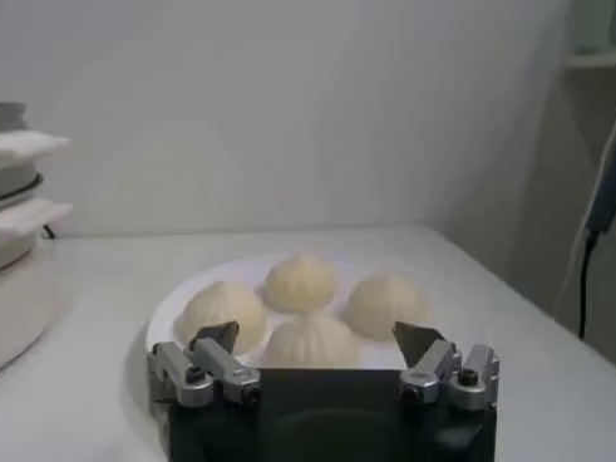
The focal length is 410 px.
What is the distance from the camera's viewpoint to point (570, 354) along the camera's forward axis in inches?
17.39

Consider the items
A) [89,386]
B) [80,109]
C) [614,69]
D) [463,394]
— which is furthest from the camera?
[614,69]

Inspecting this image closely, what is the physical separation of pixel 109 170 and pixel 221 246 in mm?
209

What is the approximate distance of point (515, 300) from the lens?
55.3 cm

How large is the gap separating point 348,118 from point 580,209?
461mm

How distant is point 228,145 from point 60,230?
0.306 metres

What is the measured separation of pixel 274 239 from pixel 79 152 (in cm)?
32.8

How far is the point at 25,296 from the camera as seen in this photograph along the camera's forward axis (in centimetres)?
37.8

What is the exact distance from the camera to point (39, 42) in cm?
56.8

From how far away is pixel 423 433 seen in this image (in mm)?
133

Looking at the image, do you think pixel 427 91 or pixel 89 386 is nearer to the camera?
pixel 89 386

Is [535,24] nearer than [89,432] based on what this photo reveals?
No

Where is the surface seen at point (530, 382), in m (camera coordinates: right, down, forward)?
(0.214, 0.146, 0.398)

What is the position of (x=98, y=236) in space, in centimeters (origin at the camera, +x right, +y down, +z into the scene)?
(-34.3, 0.9, 66.0)

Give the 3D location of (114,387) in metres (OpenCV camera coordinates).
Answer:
(-0.166, 0.134, 0.346)

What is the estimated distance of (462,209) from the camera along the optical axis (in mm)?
719

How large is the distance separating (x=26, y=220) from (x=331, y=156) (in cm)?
43.9

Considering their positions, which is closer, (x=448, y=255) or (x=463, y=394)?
(x=463, y=394)

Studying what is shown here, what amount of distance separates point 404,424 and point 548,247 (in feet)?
2.469

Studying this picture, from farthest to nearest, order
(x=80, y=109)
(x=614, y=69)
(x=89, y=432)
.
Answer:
(x=614, y=69) → (x=80, y=109) → (x=89, y=432)

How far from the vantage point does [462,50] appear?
63.2 centimetres

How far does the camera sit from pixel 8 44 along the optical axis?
1.855 feet

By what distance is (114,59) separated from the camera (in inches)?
22.95
